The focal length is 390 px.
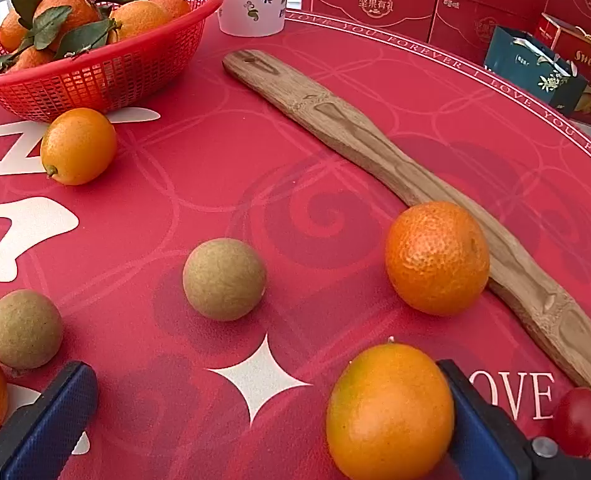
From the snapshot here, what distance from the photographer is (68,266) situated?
128mm

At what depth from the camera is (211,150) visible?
0.567 feet

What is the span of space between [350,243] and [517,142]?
0.14 m

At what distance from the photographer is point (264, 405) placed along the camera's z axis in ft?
0.35

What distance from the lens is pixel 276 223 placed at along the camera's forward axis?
14.8 centimetres

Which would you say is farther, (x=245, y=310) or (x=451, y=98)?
(x=451, y=98)

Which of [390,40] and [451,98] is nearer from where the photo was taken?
[451,98]

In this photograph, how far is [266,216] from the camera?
0.492 ft

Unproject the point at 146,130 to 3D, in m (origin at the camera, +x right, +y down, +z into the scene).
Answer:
(-0.075, -0.056, 0.181)

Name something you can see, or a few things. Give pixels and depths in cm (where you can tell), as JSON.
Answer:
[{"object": "long carved wooden back scratcher", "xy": [424, 193]}, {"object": "red plastic mesh basket", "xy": [93, 69]}, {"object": "smooth round orange fruit", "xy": [389, 415], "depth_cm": 7.9}, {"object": "pebbly-skinned mandarin", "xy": [436, 258], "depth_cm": 10.5}, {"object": "brown round longan", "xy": [225, 278], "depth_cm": 10.7}, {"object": "small red cherry tomato", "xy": [581, 421]}]

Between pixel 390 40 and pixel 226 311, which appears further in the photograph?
pixel 390 40

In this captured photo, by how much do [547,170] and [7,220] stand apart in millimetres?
286

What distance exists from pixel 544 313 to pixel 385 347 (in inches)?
2.99

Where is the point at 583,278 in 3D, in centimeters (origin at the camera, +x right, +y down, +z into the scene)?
(13.6, 1.6, 14.4)

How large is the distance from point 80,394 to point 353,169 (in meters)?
0.14

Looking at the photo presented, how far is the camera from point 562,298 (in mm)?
126

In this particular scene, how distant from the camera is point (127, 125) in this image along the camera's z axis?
18.4cm

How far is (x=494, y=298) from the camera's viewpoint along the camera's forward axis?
0.13 m
